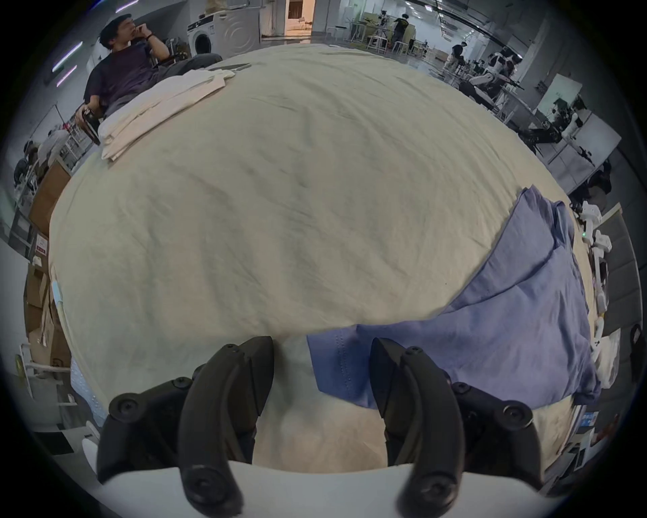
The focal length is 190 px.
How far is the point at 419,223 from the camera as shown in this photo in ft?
0.501

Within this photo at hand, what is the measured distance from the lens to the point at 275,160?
0.534ft

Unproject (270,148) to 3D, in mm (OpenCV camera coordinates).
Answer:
(-54, -113, 168)

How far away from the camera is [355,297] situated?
12.7 centimetres

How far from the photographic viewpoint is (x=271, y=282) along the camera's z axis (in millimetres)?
123

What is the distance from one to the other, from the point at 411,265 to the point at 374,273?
0.110 ft

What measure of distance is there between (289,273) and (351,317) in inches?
2.04

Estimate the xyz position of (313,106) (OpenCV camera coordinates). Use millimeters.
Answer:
(-14, -207, 203)

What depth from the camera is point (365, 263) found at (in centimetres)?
13.5

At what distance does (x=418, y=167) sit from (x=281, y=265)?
17.7cm

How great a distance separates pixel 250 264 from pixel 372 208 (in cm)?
10.6

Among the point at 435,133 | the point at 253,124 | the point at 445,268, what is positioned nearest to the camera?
the point at 445,268

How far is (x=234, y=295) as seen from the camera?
119 millimetres

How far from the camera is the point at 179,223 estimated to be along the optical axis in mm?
131

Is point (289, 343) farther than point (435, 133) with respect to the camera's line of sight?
No

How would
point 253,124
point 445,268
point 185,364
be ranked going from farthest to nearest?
point 253,124 > point 445,268 > point 185,364

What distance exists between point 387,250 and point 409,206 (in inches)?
2.09

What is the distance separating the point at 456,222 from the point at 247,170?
20.8cm

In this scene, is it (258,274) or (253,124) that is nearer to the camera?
(258,274)

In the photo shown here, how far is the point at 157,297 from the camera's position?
0.359 feet

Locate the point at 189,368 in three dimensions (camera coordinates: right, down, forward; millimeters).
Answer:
(-95, 77, 98)

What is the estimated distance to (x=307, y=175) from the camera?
0.158 meters
